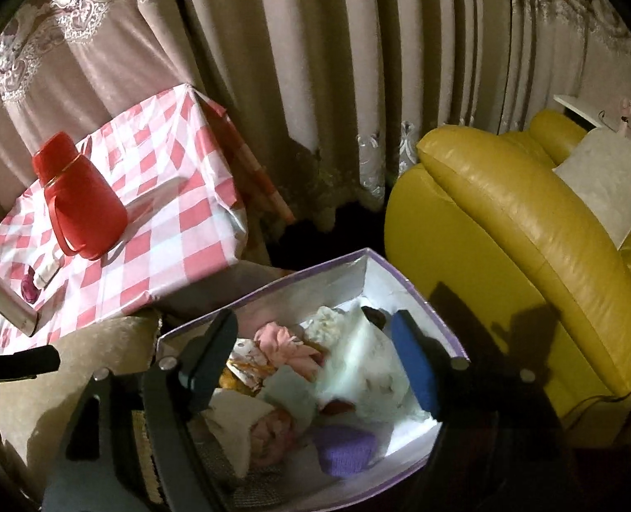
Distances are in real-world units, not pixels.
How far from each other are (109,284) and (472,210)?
0.577 meters

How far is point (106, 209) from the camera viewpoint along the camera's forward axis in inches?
12.83

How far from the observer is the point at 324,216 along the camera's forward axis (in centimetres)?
95.9

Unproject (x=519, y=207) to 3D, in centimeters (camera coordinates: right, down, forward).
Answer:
(28.9, -6.5, 27.0)

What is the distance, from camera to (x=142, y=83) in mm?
476

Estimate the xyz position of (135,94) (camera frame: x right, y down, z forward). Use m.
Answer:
(-0.537, -0.472, 0.496)

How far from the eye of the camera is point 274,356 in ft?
0.977

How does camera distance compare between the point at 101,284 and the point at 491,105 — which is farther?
the point at 491,105

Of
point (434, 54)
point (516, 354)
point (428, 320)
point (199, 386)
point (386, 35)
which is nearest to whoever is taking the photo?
point (199, 386)

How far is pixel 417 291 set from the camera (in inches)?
10.62

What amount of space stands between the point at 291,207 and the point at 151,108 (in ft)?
2.003

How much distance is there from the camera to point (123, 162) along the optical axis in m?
0.541

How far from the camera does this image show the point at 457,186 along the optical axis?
0.350 metres

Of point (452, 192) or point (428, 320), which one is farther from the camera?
point (452, 192)

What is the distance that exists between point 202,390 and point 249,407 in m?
0.196

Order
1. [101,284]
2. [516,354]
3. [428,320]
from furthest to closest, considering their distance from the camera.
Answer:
[516,354] → [101,284] → [428,320]

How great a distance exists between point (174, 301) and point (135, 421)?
17.0 cm

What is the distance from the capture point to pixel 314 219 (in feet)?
3.213

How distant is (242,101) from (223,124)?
0.252 metres

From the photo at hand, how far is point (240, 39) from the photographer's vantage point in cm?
44.7

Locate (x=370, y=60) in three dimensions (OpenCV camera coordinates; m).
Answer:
(0.163, -0.574, 0.577)

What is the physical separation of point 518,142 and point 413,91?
1.412 feet

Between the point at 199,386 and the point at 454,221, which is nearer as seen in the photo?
the point at 199,386
